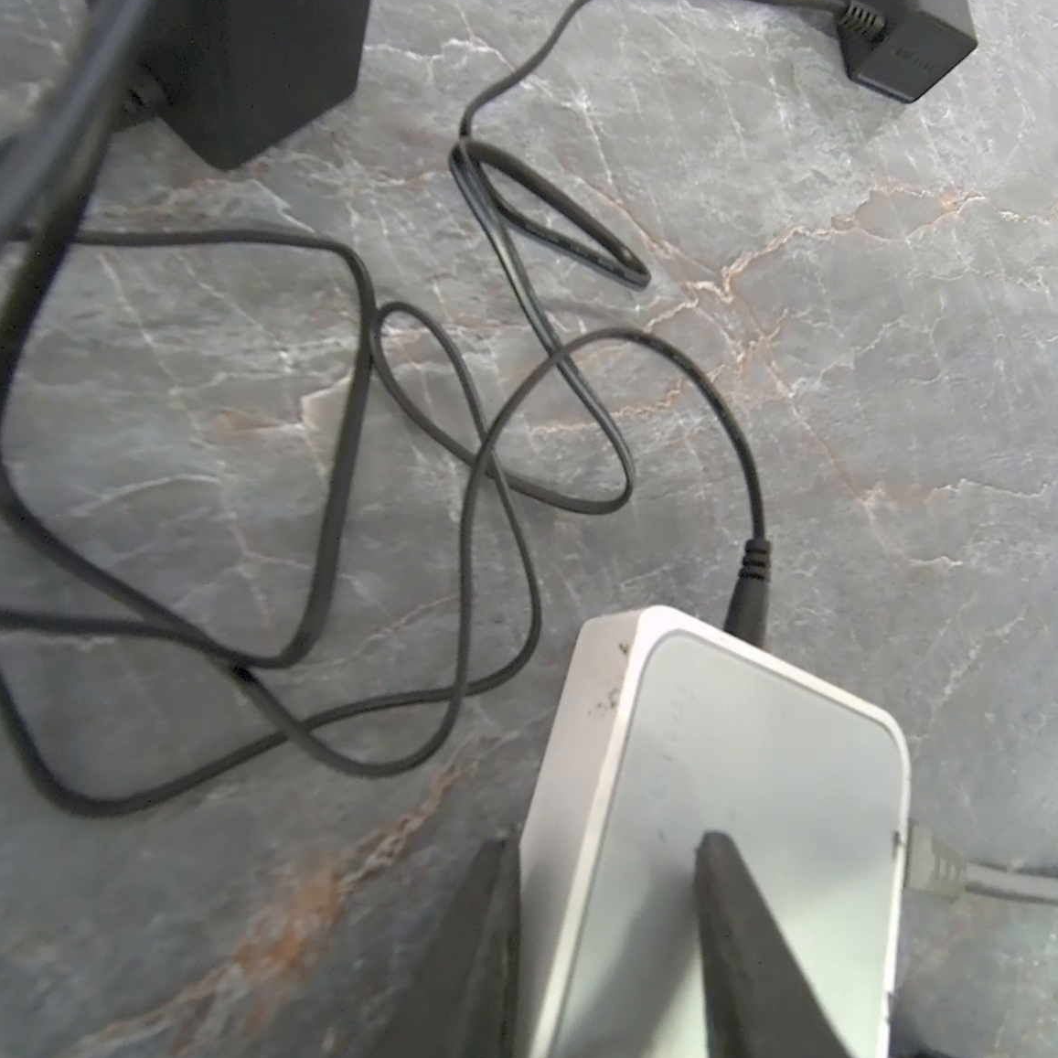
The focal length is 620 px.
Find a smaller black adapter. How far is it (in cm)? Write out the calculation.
Pixel: (926, 38)
Opposite edges: (841, 45), (976, 45)
Span in pixels = 976 - 841 = 135 px
True span ≈ 4.2 cm
Distance = focal length * true span / span in pixels = 620 * 4.2 / 135 = 19.3 cm
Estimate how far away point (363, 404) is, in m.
0.109
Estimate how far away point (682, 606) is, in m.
0.134
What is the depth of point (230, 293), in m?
0.102
